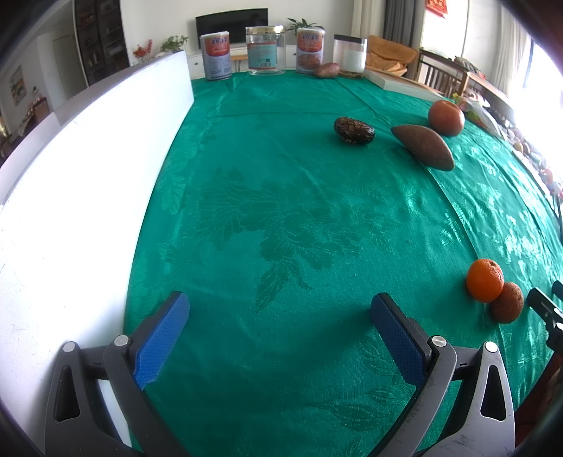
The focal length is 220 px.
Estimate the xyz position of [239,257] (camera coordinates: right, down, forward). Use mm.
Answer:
(-24, 15, 131)

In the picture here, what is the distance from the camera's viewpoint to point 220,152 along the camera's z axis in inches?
7.82

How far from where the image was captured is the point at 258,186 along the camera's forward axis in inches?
6.60

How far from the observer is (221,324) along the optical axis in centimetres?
10.6

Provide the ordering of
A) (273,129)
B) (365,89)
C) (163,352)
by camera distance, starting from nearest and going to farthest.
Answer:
1. (163,352)
2. (273,129)
3. (365,89)

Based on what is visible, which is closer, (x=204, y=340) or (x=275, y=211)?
(x=204, y=340)

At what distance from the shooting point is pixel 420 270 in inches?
4.85

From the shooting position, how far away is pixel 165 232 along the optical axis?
14.1cm

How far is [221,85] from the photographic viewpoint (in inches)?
13.88

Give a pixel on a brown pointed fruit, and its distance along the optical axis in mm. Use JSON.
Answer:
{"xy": [423, 147], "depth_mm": 179}

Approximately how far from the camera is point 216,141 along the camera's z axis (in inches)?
8.32

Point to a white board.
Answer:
[70, 197]

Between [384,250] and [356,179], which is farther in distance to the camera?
[356,179]

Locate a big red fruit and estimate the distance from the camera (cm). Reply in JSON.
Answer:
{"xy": [446, 117], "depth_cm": 23.0}

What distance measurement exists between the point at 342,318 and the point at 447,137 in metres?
0.353

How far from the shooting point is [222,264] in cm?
12.8

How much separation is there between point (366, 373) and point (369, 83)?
0.562 meters

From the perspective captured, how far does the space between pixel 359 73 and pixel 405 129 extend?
356mm

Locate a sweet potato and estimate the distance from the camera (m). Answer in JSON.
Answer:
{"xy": [326, 69], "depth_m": 0.367}

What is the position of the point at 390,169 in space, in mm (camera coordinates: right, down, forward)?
(109, -62, 185)

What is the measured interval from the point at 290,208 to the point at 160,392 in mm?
145

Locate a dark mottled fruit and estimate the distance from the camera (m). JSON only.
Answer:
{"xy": [354, 129], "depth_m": 0.190}
